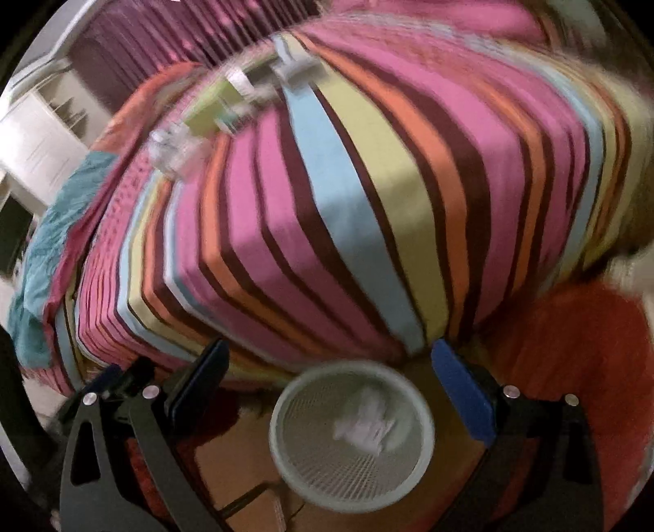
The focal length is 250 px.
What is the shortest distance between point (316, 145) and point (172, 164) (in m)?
0.19

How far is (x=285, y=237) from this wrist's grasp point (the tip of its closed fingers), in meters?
0.07

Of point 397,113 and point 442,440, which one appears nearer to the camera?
point 397,113

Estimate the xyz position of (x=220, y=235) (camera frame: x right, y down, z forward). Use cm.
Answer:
(-8.6, -2.4, 17.8)

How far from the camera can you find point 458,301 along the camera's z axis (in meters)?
0.24

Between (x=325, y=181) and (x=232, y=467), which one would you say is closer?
(x=325, y=181)

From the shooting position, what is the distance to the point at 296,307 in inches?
8.42

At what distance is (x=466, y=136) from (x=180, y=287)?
0.831 ft

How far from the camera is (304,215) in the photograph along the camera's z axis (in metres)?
0.16

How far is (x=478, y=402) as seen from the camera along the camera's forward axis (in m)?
0.07

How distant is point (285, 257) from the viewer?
172 mm

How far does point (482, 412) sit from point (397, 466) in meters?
0.41

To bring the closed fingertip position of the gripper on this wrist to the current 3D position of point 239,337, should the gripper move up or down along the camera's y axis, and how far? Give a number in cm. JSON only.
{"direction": "down", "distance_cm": 3.9}

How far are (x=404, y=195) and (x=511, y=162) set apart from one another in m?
0.08

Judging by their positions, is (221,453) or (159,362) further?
(221,453)

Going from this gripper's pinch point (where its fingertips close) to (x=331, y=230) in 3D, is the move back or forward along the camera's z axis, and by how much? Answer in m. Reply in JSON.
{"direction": "forward", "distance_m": 0.032}

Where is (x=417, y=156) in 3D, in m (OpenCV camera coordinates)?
(0.053, -0.070, 0.140)

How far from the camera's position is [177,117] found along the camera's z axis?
51.2 cm

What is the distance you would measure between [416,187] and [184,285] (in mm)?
197

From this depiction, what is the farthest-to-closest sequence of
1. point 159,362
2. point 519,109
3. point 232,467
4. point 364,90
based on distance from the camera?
1. point 232,467
2. point 159,362
3. point 364,90
4. point 519,109

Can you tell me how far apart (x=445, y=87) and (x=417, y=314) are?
0.22m

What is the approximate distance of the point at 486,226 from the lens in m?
0.16

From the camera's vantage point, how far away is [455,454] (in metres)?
0.38

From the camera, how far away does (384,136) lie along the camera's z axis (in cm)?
15.4

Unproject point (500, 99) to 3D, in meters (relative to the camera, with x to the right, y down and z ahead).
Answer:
(0.132, -0.132, 0.129)

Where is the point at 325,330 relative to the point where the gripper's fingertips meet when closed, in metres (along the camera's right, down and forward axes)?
(-0.007, 0.029, 0.125)

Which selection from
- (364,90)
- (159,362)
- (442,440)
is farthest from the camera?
(442,440)
